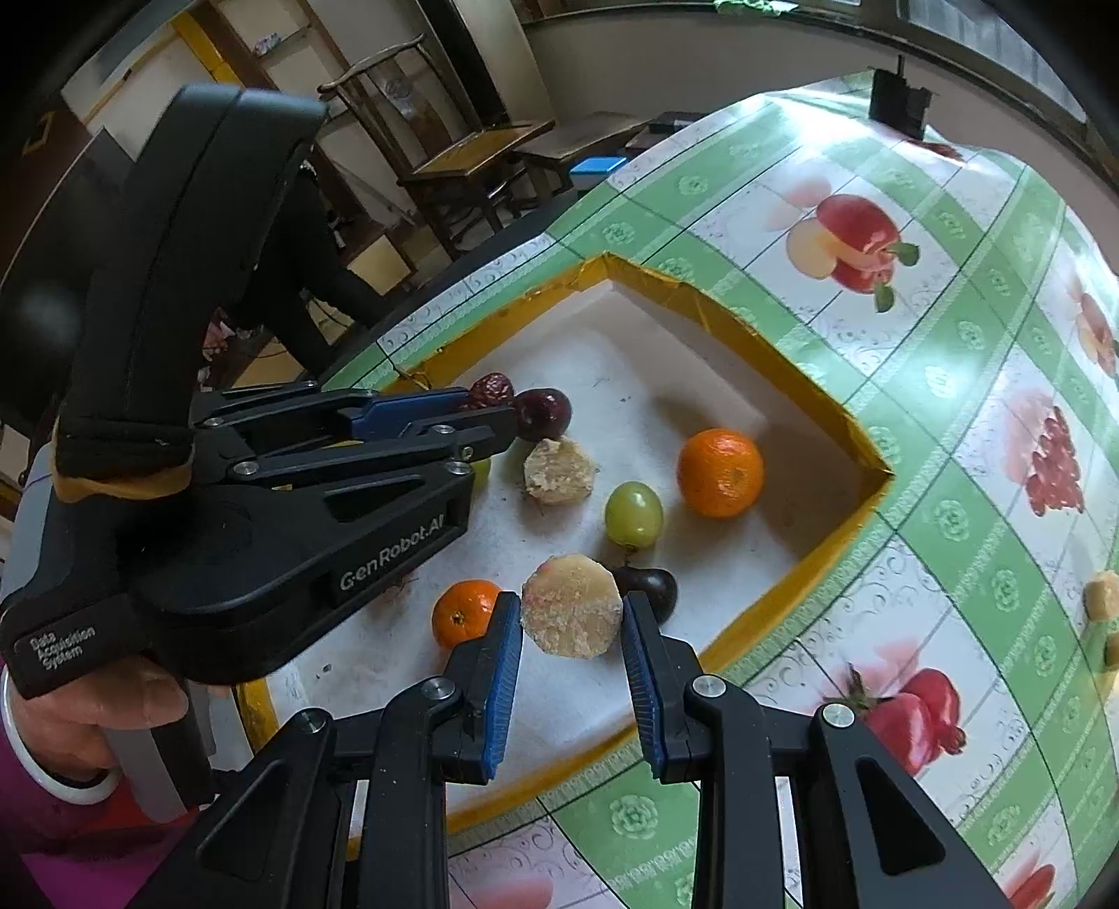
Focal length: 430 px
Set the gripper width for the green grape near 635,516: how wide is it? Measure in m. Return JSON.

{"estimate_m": 0.024}

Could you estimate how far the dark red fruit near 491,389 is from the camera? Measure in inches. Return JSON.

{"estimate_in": 6.8}

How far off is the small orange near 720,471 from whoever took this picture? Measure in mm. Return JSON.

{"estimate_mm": 154}

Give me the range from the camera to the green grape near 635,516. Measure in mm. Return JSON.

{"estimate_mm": 168}

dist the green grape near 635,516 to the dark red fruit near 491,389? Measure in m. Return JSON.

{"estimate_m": 0.078}

